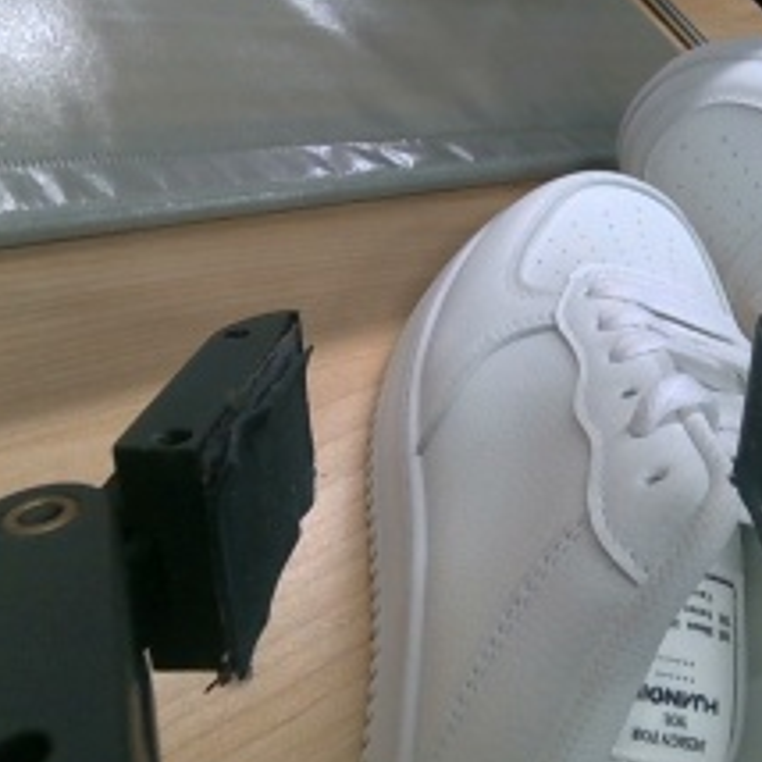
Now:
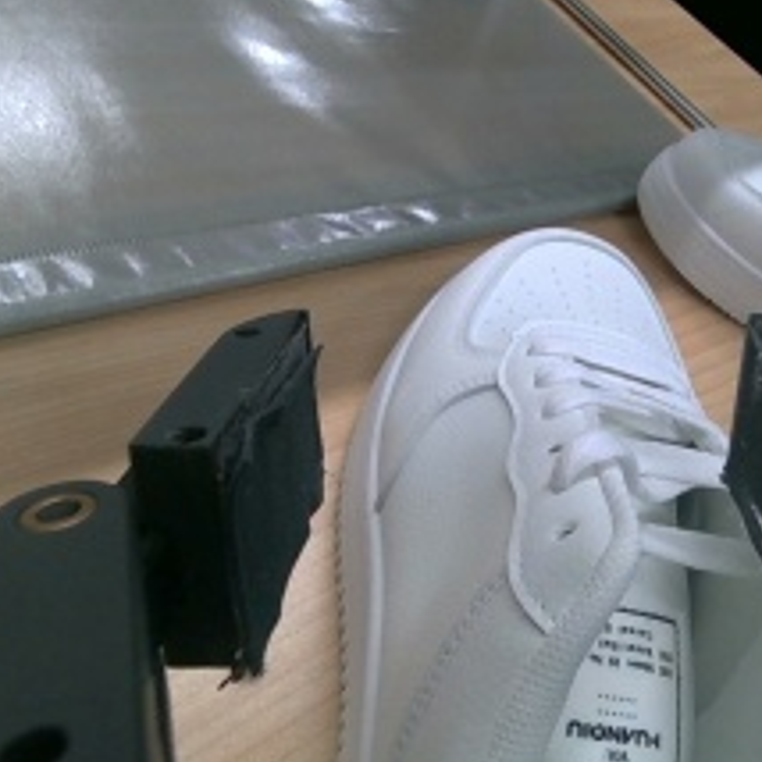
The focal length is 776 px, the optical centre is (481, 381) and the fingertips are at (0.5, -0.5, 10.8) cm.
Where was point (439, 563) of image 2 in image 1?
[499, 508]
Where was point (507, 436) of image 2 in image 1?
[571, 378]
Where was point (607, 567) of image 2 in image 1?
[708, 516]
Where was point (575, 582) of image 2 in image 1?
[671, 530]
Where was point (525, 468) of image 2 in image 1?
[596, 411]
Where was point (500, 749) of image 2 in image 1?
[585, 707]
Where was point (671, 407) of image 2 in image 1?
[734, 361]
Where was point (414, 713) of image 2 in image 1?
[477, 666]
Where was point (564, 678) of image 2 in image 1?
[657, 633]
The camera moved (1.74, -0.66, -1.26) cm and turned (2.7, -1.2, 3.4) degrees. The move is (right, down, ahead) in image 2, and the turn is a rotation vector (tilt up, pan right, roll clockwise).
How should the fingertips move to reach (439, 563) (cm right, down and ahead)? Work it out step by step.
Same point in image 1: (499, 508)
Lens distortion: small
Corrected for the turn = (499, 508) rotated by (-2.7, 1.2, -3.4) degrees = (524, 544)
Shift in x = 524 - 439 = 85 px
Pixels from centre = 524 - 481 = 43 px
Depth = (focal length * move right - pixels from centre * move ahead) / shift = (776 * 1.74 - 43 * (-1.26)) / 85 = (1350.24 - (-54.18)) / 85 = 1404.42 / 85 = 16.5 cm
Right of the camera = (x - centre x) * depth / focal length = (439 - 481) * 16.5 / 776 = -0.9 cm
Down from the camera = (y - centre y) * depth / focal length = (563 - 381) * 16.5 / 776 = 3.9 cm
Offset = (right, down, depth) - fingertips = (-0.9, 3.9, 16.5) - (0.5, -0.5, 10.8) = (-1.4, 4.4, 5.7) cm
Between the fingers? no
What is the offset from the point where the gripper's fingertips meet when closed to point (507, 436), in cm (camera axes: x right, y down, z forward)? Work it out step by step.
Same point in image 1: (571, 378)
Lens distortion: small
Corrected for the turn = (571, 378) rotated by (-2.7, 1.2, -3.4) degrees = (588, 409)
Shift in x = 588 - 507 = 81 px
Pixels from centre = 588 - 481 = 107 px
Depth = (focal length * move right - pixels from centre * move ahead) / shift = (776 * 1.74 - 107 * (-1.26)) / 81 = (1350.24 - (-134.82)) / 81 = 1485.06 / 81 = 18.3 cm
Right of the camera = (x - centre x) * depth / focal length = (507 - 481) * 18.3 / 776 = 0.6 cm
Down from the camera = (y - centre y) * depth / focal length = (436 - 381) * 18.3 / 776 = 1.3 cm
Offset = (right, down, depth) - fingertips = (0.6, 1.3, 18.3) - (0.5, -0.5, 10.8) = (0.1, 1.8, 7.5) cm
Between the fingers? no
